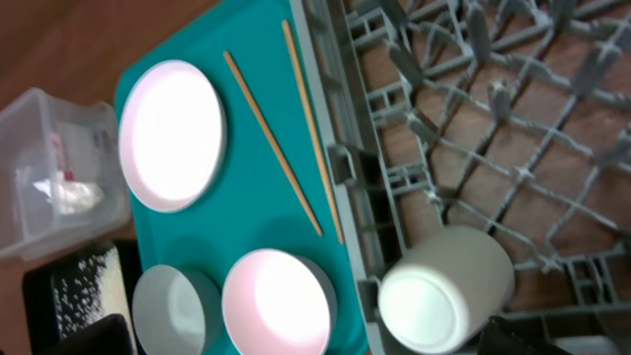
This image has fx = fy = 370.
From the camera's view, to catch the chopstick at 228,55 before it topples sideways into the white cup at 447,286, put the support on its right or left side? right
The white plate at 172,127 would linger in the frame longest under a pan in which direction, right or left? left
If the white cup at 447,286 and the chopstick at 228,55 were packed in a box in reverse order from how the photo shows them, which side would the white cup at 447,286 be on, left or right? left
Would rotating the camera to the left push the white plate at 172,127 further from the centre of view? no
